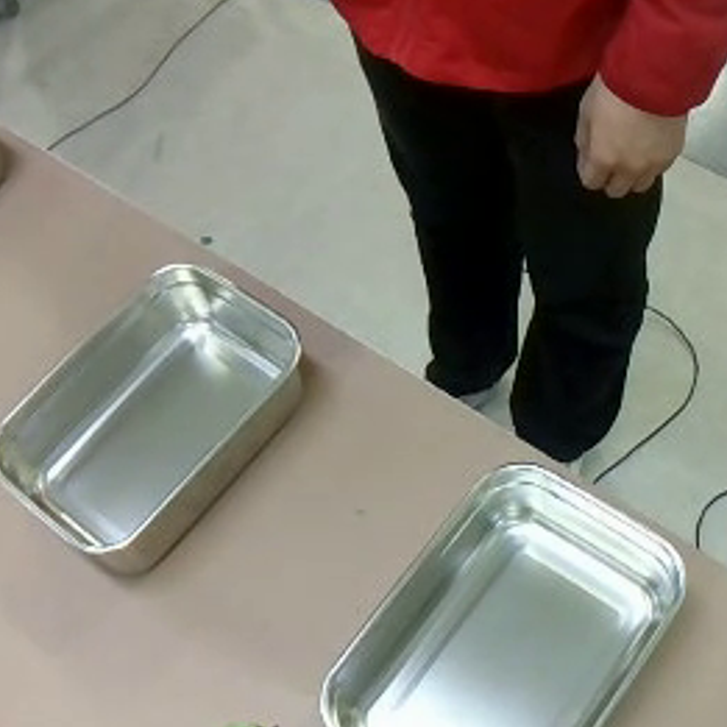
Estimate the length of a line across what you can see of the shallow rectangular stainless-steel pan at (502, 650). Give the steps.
True span: about 13.2 cm
Opposite edges: (406, 574), (606, 717)
Span in the image = sqrt((606 - 406)^2 + (717 - 574)^2) = 246 px
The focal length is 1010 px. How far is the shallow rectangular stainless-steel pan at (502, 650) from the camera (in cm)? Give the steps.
Distance from the camera = focal length * true span / span in the image = 1010 * 13.2 / 246 = 54.2 cm
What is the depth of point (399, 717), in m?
0.54
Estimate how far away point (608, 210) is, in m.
1.02
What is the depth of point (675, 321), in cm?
174.8
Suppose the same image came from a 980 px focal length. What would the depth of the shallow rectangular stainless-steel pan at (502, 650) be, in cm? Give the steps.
Distance from the camera = focal length * true span / span in the image = 980 * 13.2 / 246 = 52.6 cm
